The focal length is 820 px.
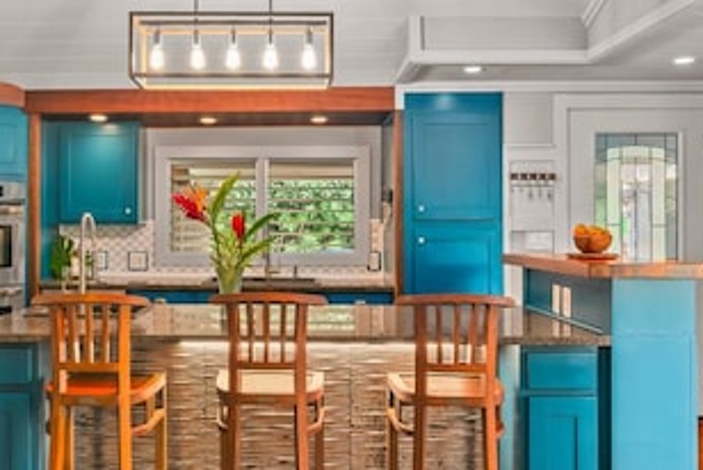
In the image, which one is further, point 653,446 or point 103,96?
point 103,96

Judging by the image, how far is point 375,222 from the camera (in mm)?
6280

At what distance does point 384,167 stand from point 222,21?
113 inches

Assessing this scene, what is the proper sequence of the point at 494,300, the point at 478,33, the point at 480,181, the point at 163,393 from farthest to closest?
the point at 480,181 > the point at 478,33 > the point at 163,393 > the point at 494,300

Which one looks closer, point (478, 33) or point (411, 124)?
point (478, 33)

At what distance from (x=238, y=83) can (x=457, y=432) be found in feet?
5.82

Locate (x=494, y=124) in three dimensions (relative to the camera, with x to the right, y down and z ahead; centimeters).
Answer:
(92, -72, 552)

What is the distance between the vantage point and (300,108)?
562cm

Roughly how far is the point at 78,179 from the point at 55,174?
18 centimetres

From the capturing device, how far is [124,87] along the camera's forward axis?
5.65 meters

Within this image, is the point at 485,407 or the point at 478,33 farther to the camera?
the point at 478,33

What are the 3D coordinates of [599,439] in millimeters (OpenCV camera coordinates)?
(911, 761, 3124)

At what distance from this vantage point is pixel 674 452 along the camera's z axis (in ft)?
10.1

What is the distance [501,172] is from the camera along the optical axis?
5508 mm

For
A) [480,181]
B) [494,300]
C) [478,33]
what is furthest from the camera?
[480,181]

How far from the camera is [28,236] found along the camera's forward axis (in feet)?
17.9

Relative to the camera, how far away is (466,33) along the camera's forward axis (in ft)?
15.2

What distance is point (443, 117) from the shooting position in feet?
18.1

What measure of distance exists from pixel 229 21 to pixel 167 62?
34 cm

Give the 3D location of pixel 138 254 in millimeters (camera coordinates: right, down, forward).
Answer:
(-1605, 145, 6025)

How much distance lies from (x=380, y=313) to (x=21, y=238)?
9.34 feet

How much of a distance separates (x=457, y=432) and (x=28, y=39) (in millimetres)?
3866

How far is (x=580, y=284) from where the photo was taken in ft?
11.4
